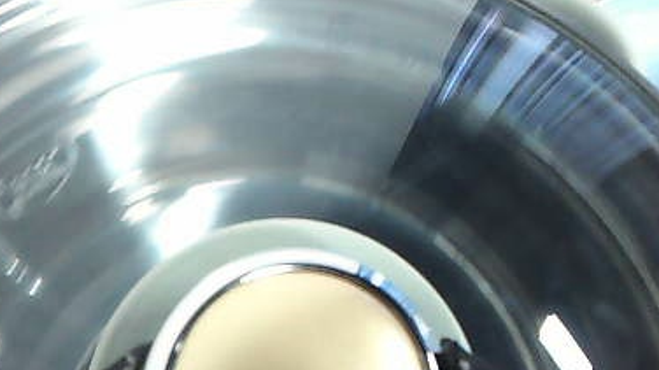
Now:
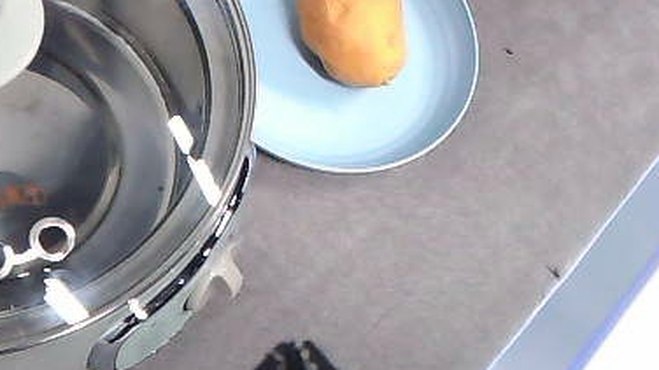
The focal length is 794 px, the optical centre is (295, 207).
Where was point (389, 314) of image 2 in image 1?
out of view
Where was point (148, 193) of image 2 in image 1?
out of view
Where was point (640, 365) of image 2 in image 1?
out of view
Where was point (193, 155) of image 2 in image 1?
out of view
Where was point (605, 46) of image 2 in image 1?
out of view
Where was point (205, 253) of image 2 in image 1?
out of view
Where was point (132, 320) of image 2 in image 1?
out of view
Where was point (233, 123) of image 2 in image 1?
out of view
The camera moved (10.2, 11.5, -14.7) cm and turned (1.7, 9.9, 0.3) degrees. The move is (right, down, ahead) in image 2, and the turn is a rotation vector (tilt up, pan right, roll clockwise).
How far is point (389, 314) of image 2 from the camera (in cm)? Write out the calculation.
In image 1: out of view, so can't triangulate
Depth by eye ~ 47.2 cm
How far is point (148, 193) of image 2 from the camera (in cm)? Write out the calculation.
In image 1: out of view, so can't triangulate
Depth by eye ~ 40.2 cm
